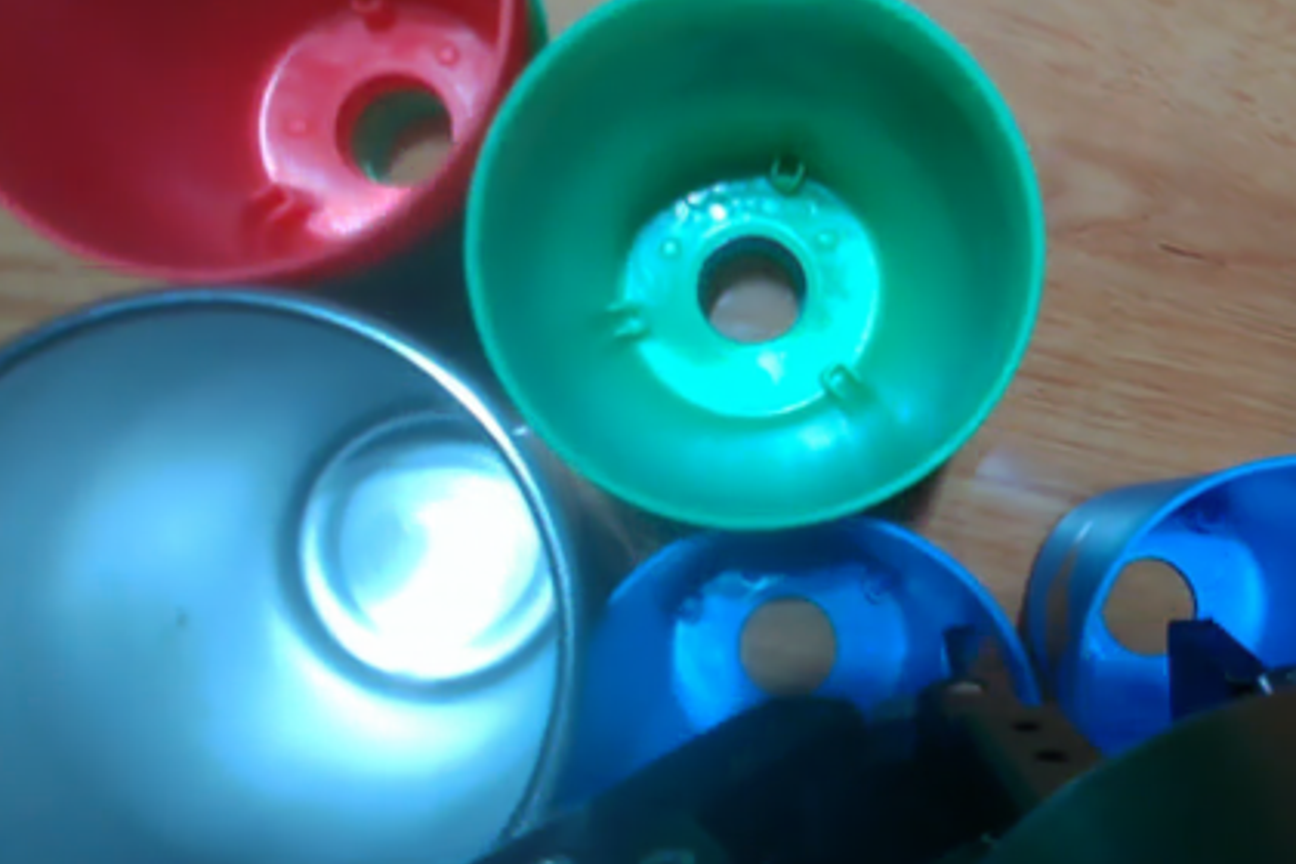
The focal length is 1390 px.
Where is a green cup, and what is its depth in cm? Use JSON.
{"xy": [757, 140], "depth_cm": 26.2}
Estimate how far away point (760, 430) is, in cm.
26.9
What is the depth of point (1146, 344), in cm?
31.7
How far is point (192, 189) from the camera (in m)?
0.242
